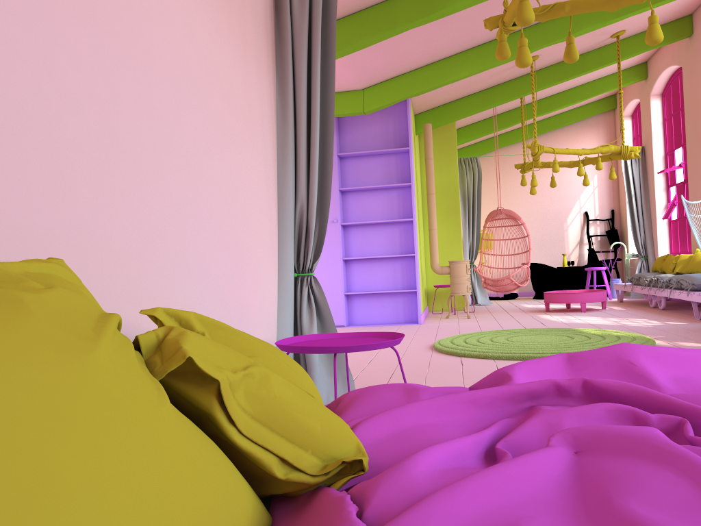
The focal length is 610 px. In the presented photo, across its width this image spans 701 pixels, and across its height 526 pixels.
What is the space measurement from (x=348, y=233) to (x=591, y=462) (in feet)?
24.2

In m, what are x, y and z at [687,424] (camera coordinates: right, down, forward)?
(0.70, 0.32, 1.27)

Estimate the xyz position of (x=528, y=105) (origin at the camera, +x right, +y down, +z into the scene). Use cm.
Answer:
(320, -294, 1089)

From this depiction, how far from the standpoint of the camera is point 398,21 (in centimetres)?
521

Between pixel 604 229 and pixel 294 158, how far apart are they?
35.5 ft

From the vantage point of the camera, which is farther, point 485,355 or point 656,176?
point 656,176

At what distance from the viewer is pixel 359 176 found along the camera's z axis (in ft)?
27.5

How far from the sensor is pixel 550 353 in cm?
468

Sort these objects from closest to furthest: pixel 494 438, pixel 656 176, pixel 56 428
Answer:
pixel 56 428, pixel 494 438, pixel 656 176

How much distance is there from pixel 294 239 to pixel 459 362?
192 cm

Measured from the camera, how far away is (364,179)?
8358 millimetres

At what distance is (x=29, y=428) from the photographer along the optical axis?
2.15ft

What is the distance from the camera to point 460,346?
5.35 m

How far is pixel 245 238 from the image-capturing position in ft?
9.63

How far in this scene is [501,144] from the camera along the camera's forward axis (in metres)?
13.0

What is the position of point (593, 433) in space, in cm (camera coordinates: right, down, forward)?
(46, 31, 115)

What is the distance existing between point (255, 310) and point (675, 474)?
2.28 metres

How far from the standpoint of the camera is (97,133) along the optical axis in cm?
174

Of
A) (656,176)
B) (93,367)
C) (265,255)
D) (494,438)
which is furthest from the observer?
(656,176)

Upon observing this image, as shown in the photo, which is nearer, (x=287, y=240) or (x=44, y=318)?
(x=44, y=318)

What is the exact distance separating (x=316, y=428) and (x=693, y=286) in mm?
7143

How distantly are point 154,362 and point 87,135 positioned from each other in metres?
0.90

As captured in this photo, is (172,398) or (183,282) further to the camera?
(183,282)
